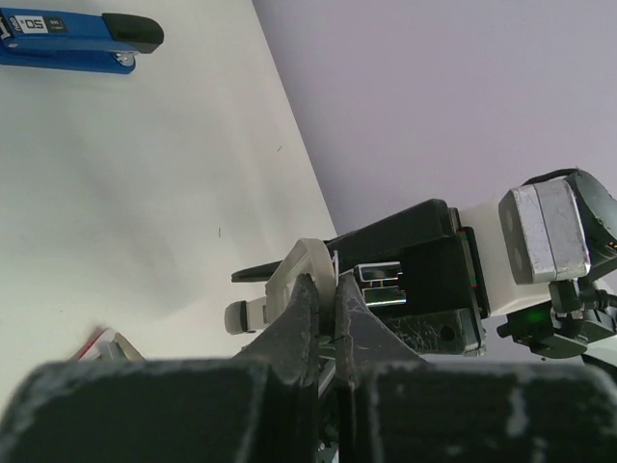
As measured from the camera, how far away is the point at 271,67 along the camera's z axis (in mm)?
795

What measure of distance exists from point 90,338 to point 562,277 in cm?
32.7

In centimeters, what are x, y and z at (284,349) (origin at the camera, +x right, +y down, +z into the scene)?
(-0.4, 2.3, 8.1)

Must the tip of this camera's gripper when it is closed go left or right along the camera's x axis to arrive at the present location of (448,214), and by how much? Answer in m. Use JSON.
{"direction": "right", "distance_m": 0.066}

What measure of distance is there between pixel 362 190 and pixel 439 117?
203 millimetres

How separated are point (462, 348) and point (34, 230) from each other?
31.0cm

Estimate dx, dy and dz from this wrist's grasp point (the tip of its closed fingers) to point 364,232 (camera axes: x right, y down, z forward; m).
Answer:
(0.024, -0.018, 0.080)

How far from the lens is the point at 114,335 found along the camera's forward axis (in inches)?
13.51

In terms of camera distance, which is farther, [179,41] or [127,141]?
[179,41]

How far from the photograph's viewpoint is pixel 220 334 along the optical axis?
1.497 ft

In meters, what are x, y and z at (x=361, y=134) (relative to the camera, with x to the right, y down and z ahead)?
(0.106, -0.194, 0.829)

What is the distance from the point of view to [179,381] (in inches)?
1.33

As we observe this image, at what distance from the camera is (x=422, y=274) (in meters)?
0.226

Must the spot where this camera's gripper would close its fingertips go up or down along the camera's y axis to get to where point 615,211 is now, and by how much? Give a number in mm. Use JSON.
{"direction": "up", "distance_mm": 30}

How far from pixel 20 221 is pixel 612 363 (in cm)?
52.8

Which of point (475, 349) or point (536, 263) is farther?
point (475, 349)

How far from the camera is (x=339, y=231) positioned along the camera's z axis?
2.878ft

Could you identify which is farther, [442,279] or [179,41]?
[179,41]

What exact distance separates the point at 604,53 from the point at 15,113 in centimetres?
80.8

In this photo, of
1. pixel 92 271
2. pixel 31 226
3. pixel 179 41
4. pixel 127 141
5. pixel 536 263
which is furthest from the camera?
pixel 179 41

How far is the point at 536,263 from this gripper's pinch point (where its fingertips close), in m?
0.086

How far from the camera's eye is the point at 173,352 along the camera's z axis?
1.296 feet

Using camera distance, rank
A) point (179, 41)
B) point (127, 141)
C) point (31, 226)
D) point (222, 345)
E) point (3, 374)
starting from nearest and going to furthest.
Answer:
point (3, 374) → point (31, 226) → point (127, 141) → point (222, 345) → point (179, 41)

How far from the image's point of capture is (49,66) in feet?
1.213

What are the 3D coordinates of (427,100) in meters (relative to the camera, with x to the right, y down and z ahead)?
(0.225, -0.246, 0.770)

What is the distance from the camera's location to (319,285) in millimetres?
127

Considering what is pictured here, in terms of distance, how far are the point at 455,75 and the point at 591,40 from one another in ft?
0.725
